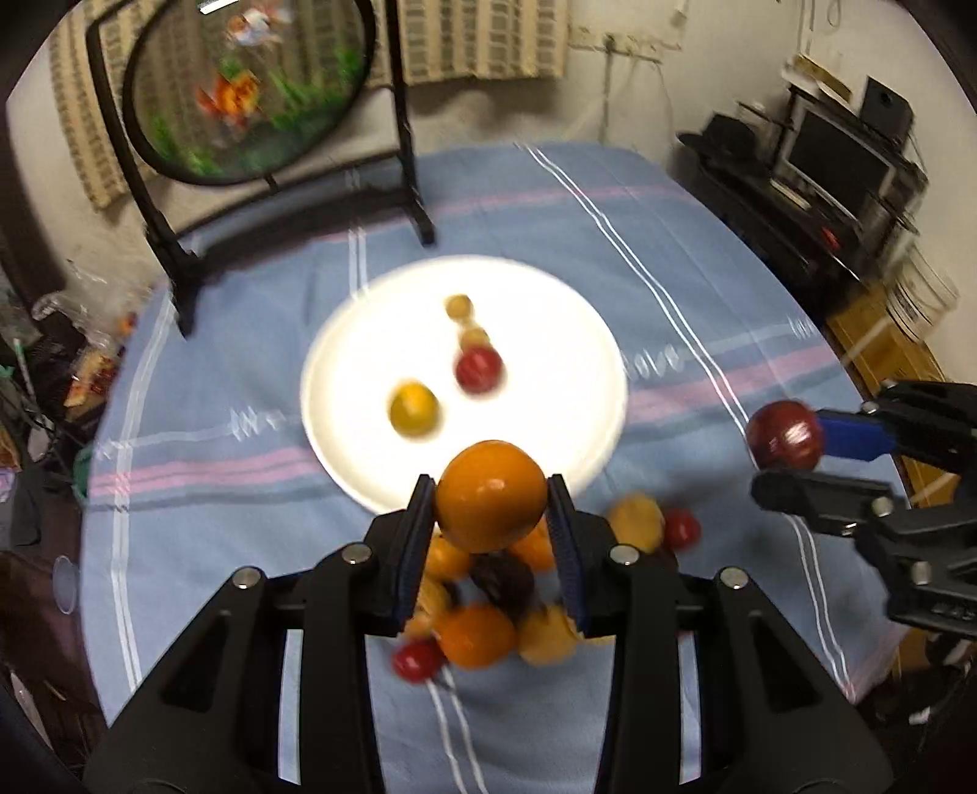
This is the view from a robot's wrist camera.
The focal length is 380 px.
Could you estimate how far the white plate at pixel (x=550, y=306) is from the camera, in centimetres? ~34.0 cm
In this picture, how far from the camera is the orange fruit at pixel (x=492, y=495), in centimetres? ~10.3 cm
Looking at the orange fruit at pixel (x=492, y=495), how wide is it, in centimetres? ~3.6 cm
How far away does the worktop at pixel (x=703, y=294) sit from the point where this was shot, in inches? ~14.5 in
